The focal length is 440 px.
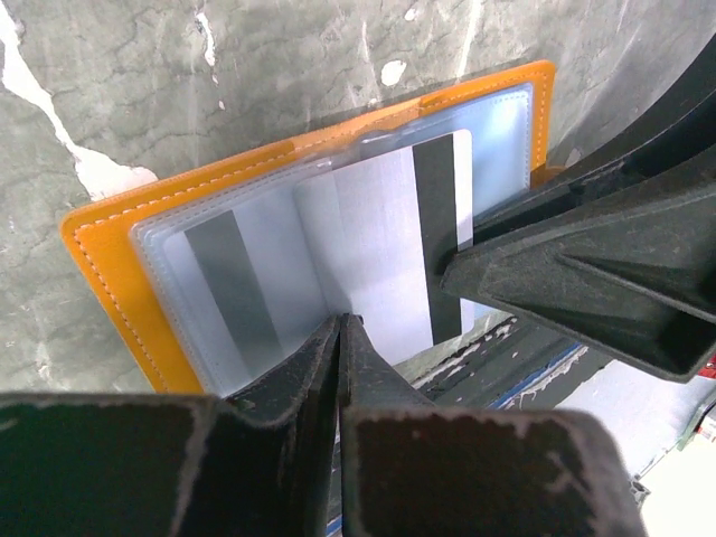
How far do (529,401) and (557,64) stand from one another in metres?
0.193

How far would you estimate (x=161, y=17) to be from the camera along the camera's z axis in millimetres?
91

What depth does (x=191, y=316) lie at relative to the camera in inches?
4.70

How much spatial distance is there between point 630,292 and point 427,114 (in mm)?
84

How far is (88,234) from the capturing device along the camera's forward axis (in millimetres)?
102

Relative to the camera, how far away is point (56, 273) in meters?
0.103

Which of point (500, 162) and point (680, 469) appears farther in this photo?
point (680, 469)

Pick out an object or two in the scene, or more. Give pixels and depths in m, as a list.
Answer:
- pale pocket leaf [369,239]: 0.135 m

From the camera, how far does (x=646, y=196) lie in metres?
0.119

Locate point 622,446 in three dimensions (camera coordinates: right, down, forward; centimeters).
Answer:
(30.2, 20.0, 49.3)

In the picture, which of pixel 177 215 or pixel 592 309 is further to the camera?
pixel 592 309

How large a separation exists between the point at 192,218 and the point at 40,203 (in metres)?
0.032

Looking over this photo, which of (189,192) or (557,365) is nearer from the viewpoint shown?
(189,192)

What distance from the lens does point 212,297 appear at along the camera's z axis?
12.0 centimetres

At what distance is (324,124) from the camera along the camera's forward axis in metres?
0.122

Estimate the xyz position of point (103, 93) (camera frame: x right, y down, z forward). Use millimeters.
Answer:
(-54, -38, 92)

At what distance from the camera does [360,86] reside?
12.2 cm

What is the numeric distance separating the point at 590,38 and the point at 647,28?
0.037 meters
